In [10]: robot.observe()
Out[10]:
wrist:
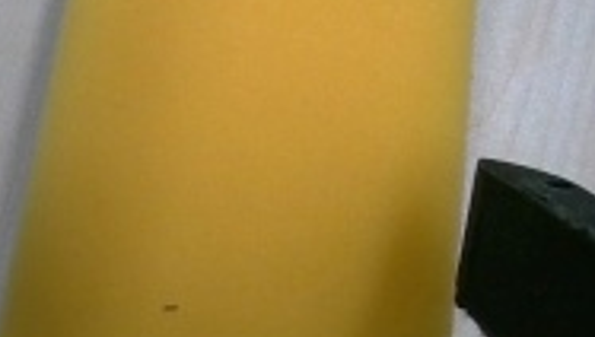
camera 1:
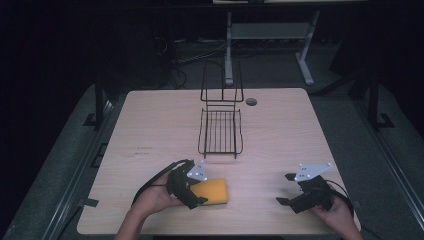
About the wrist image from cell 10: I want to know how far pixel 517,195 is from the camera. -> 9.2 cm.
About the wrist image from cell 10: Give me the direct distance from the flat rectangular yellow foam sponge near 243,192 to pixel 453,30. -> 4.6 cm.
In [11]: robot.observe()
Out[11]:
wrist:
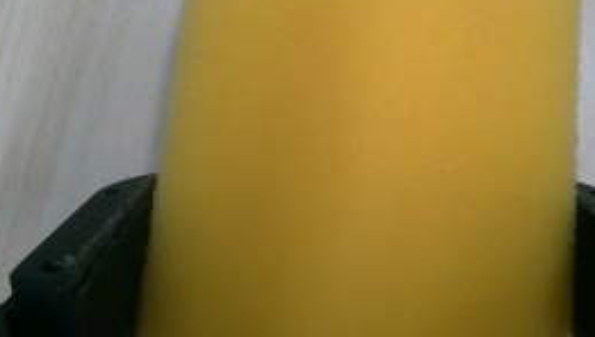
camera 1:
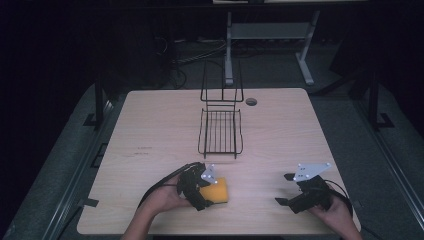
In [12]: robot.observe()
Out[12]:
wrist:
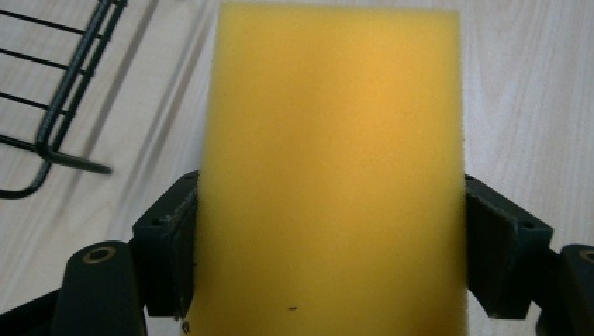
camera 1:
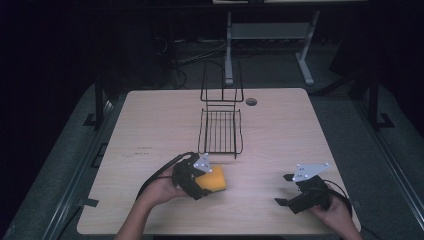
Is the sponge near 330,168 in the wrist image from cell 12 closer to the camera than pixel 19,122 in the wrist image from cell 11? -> Yes.
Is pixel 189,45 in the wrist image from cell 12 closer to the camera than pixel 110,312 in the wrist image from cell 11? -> No.
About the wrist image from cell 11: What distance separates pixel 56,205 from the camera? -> 11.9 cm.
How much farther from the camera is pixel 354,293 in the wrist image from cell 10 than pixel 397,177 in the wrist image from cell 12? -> 3.4 cm.
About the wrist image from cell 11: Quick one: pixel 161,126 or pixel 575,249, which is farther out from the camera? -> Pixel 161,126.
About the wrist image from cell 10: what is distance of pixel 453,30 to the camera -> 12.6 cm.
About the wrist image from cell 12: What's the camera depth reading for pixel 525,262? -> 6.7 cm.
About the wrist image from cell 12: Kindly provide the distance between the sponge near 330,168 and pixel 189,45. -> 12.8 cm.
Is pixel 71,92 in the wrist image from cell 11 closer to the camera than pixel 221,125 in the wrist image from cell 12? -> No.
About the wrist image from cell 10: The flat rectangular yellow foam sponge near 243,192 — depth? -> 11.2 cm.
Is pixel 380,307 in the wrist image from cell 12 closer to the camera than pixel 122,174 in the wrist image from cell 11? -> Yes.
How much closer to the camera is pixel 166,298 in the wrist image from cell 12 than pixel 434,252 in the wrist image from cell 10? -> 4.4 cm.
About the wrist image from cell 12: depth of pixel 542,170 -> 14.1 cm.
